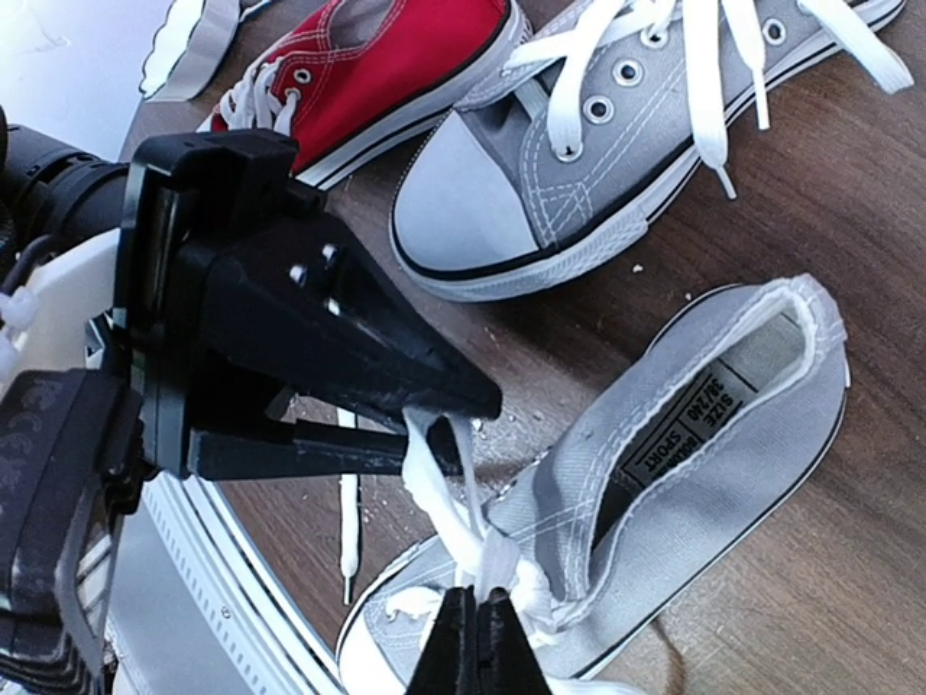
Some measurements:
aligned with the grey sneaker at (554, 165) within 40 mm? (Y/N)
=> N
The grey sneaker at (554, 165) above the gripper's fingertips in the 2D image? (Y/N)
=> Y
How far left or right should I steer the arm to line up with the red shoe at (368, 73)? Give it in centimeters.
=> 4.9 cm to the left
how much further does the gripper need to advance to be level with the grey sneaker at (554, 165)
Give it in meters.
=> 0.091 m
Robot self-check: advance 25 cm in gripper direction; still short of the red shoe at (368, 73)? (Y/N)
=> N
